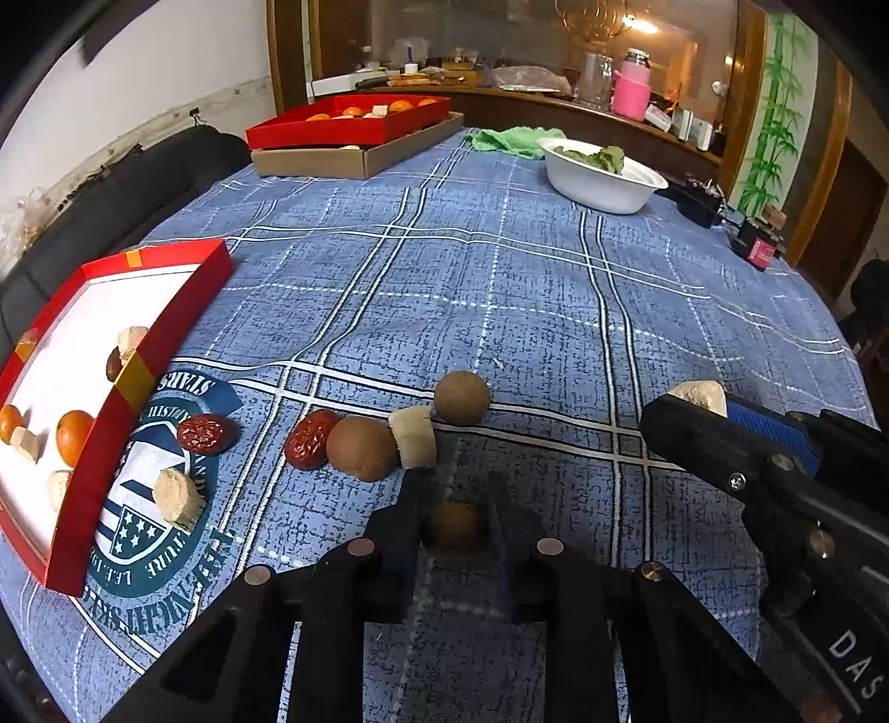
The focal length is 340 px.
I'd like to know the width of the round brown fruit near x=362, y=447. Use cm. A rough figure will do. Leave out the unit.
3
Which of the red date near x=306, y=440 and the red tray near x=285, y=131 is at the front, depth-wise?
red date
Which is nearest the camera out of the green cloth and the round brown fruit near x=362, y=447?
round brown fruit
